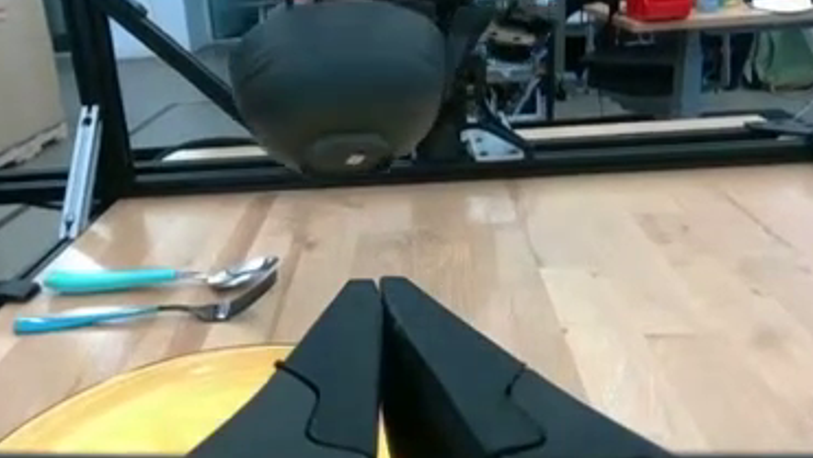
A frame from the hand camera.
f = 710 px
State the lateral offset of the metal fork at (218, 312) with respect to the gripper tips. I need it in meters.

My estimate is 0.076 meters left.

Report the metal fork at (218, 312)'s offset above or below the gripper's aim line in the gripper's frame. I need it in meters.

Move the gripper 0.212 meters down.

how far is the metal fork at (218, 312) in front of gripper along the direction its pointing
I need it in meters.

The metal fork at (218, 312): 0.355 meters.

